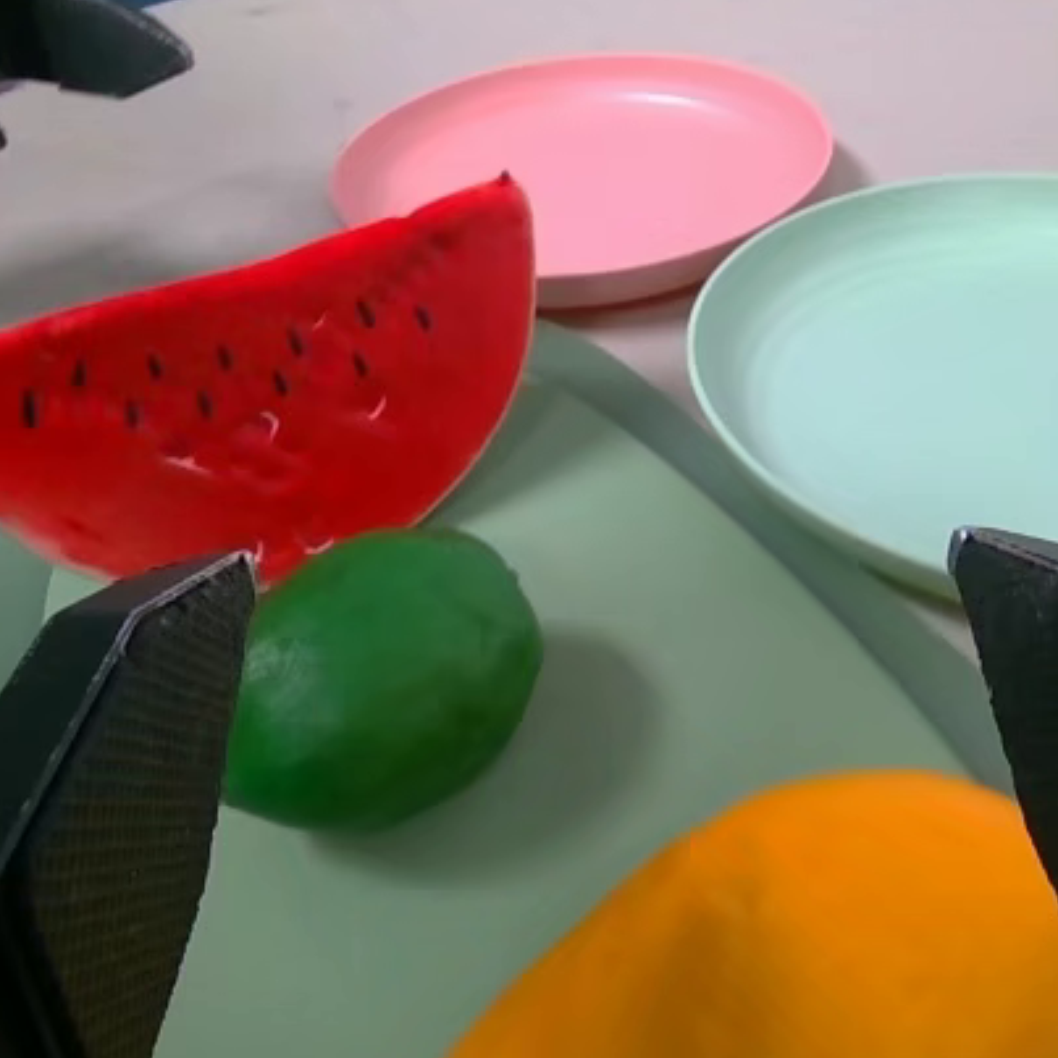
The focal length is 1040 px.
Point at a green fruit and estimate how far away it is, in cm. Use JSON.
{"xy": [392, 668], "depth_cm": 18.5}
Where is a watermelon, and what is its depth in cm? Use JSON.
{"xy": [279, 408], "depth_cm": 24.9}
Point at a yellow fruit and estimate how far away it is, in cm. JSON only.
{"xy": [846, 964], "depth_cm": 13.7}
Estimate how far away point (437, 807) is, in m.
0.214
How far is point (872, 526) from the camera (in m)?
0.258
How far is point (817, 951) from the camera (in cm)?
13.9
